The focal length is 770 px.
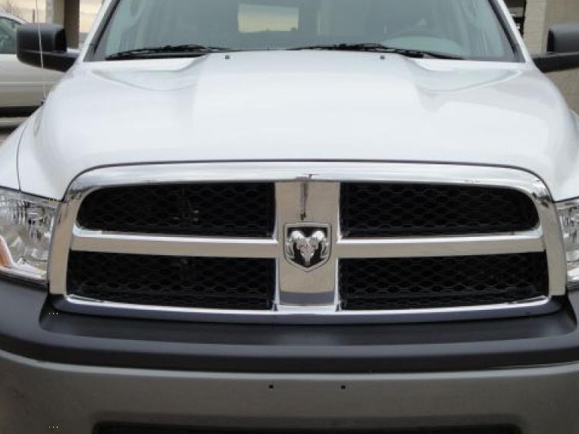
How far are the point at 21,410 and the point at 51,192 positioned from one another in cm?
56

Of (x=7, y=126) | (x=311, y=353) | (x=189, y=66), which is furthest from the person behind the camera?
(x=7, y=126)

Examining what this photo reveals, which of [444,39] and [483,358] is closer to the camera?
[483,358]

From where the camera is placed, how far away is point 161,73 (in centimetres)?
275

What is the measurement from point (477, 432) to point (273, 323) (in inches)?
22.8

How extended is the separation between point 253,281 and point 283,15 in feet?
5.42

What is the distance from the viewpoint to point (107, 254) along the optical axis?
2.02 meters

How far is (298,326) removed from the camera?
1911 millimetres

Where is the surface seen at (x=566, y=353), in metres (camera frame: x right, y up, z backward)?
(0.68, -0.33, -1.89)

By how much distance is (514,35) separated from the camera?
315cm

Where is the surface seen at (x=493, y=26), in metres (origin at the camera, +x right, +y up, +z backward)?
(0.85, 0.79, -3.23)

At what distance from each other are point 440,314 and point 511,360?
0.68ft

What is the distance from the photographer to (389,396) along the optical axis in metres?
1.83

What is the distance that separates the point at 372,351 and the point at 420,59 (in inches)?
59.4

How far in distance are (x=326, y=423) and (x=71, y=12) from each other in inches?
1403

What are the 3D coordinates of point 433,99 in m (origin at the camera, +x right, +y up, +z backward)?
(0.43, 0.35, -2.30)

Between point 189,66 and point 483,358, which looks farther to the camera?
point 189,66

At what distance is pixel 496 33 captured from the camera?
3.20 m

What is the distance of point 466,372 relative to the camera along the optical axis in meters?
1.85

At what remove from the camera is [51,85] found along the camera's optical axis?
1265 cm

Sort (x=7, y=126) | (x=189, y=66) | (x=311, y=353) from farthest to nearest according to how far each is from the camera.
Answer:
(x=7, y=126), (x=189, y=66), (x=311, y=353)

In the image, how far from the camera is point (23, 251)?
2066 millimetres
